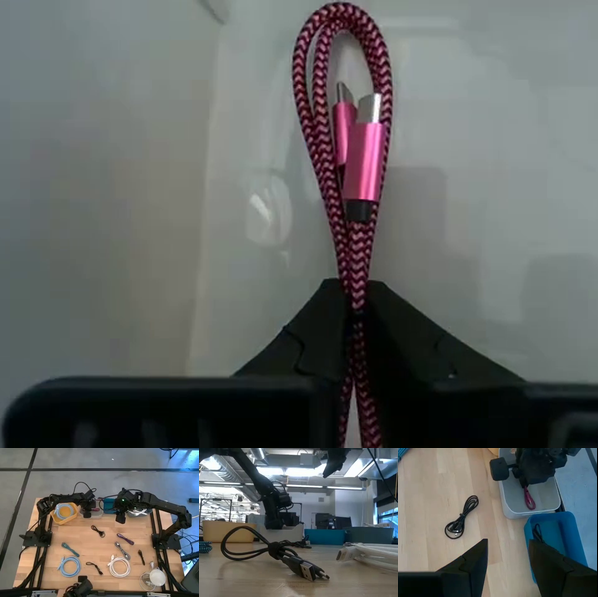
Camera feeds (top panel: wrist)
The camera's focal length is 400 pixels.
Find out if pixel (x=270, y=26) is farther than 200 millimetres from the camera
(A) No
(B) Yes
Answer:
A
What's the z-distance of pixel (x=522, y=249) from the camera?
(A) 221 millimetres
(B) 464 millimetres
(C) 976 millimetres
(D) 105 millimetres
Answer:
D
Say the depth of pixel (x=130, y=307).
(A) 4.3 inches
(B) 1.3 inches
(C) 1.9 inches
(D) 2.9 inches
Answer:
A
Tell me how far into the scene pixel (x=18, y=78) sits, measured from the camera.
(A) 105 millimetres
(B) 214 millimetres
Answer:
A
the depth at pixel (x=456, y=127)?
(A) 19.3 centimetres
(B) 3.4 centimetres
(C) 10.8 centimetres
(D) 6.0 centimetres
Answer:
C
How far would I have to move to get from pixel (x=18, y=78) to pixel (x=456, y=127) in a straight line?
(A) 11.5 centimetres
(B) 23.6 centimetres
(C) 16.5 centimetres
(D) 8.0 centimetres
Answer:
A
